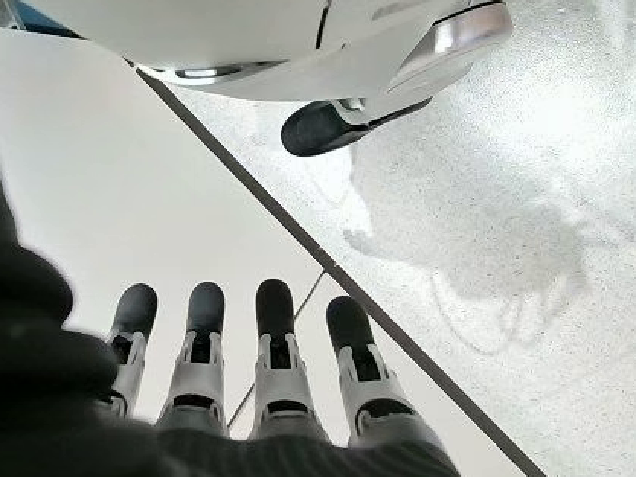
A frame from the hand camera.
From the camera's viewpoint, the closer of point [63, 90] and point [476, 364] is point [63, 90].
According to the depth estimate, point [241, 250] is 51 centimetres from the camera.
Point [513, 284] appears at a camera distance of 67 centimetres.
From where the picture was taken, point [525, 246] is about 65 centimetres away.
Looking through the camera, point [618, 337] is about 66 centimetres away.
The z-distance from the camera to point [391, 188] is 66 centimetres.
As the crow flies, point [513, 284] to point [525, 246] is 5 centimetres.
